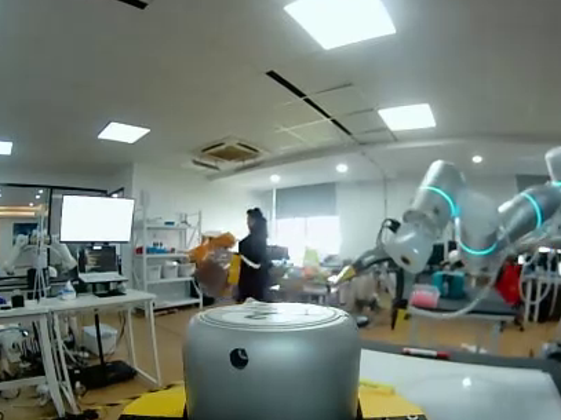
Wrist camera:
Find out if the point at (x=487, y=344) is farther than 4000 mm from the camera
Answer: No.
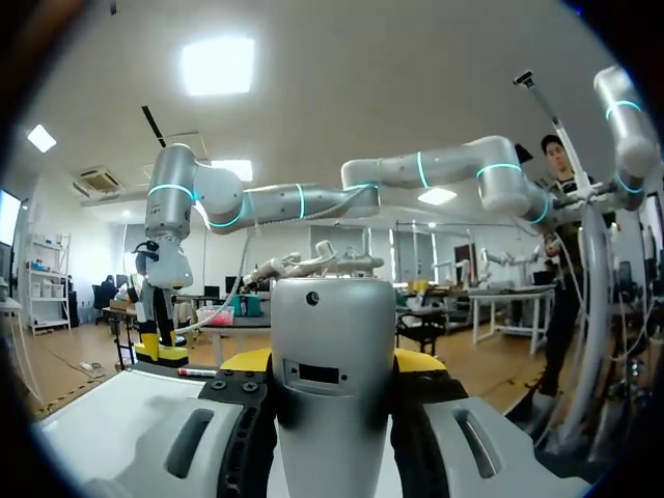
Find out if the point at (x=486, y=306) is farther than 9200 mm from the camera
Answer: No.
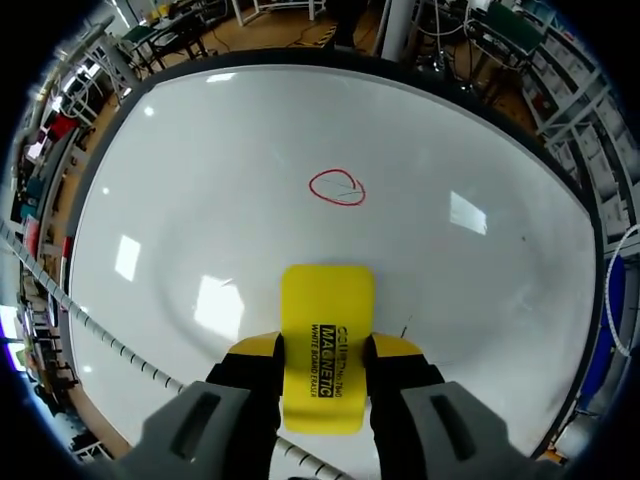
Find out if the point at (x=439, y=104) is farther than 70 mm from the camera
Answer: Yes.
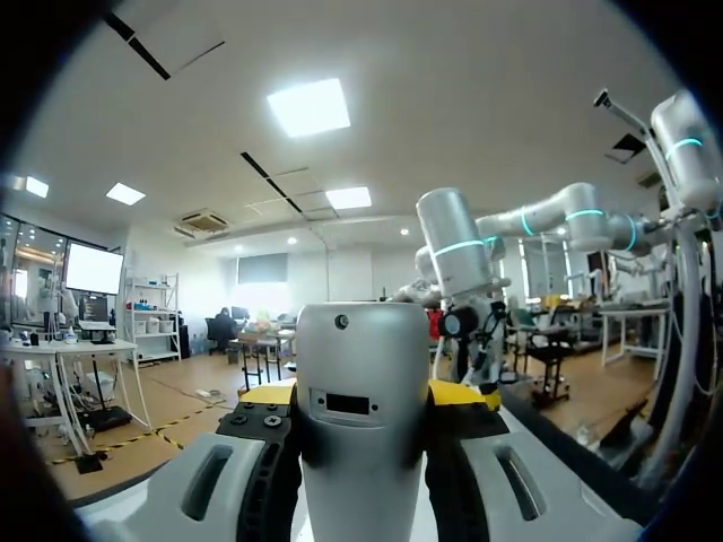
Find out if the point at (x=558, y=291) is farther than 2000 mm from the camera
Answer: Yes.
